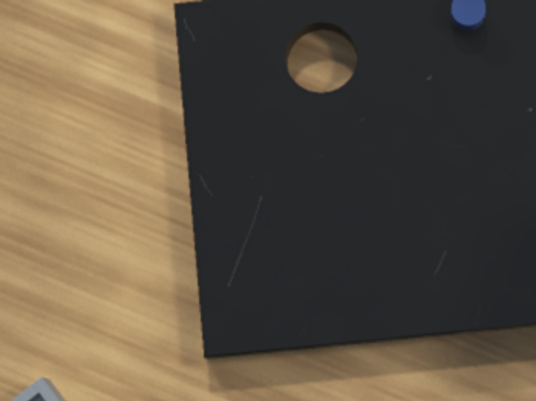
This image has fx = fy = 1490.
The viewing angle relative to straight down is 11°.
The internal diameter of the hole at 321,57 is 2.5 cm.
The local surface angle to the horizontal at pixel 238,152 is 0°.
